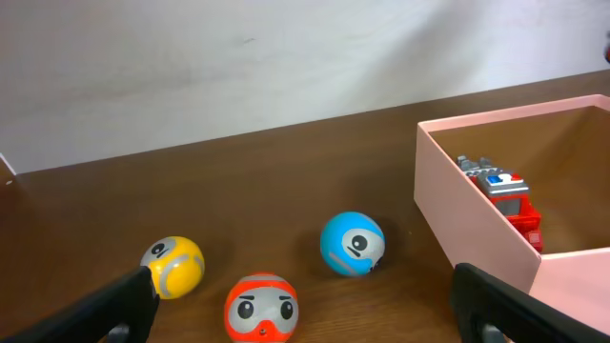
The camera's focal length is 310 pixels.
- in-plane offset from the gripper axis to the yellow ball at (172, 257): Left 11.9 centimeters, then down 11.9 centimeters
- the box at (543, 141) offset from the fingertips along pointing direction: 24.4 centimeters
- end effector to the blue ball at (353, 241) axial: 14.0 centimeters
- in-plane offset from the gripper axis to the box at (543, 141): Right 25.9 centimeters, then down 4.4 centimeters
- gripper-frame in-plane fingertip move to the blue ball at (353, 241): Right 4.0 centimeters, then down 9.7 centimeters
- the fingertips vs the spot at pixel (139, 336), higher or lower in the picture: Higher
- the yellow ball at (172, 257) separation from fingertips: 22.1 centimeters
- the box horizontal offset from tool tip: Right 25.9 centimeters
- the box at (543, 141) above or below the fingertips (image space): Above
